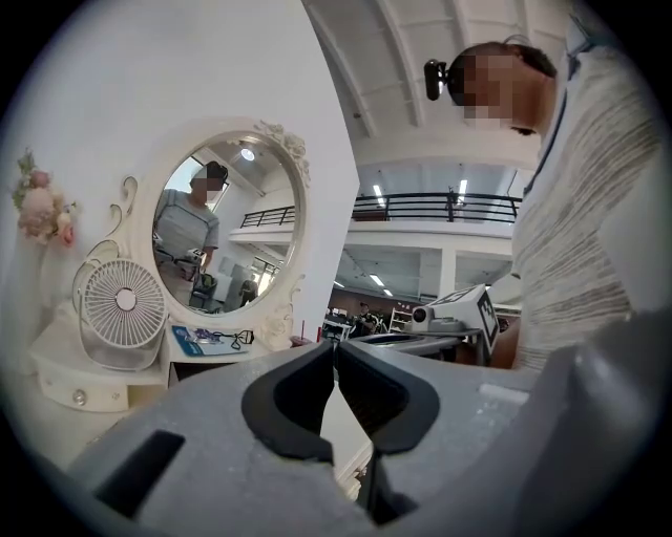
Between the spot at [473, 349] and the spot at [267, 141], the lens is nearest to the spot at [473, 349].
Along the camera's viewing axis, the spot at [383, 246] is 2.919 metres out.
Looking at the spot at [245, 337] and the spot at [222, 380], the one further back is the spot at [245, 337].
In camera coordinates, the spot at [254, 313] has a depth of 0.470 metres.
From where the picture was taken, the spot at [458, 298] is about 0.159 metres away.
